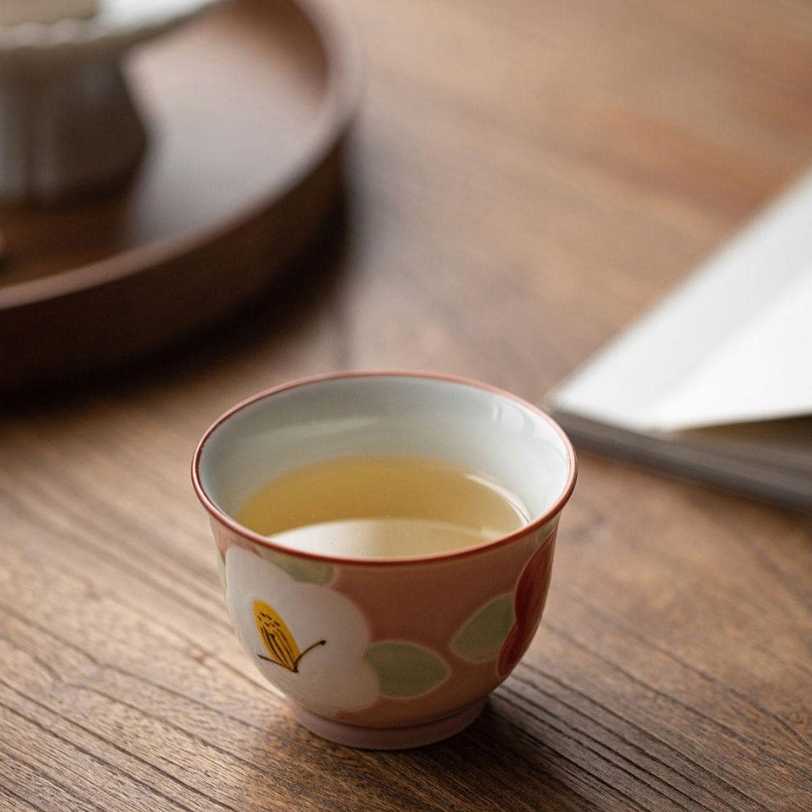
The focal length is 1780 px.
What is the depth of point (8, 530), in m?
0.502
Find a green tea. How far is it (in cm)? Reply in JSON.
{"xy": [382, 507], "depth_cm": 42.6}
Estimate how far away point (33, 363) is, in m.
0.558
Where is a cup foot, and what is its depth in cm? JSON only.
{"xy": [387, 733], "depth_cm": 41.1}
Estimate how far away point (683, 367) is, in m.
0.561
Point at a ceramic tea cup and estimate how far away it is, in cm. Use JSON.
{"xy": [387, 606], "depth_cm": 38.0}
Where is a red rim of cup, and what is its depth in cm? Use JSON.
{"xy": [383, 562], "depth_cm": 37.3}
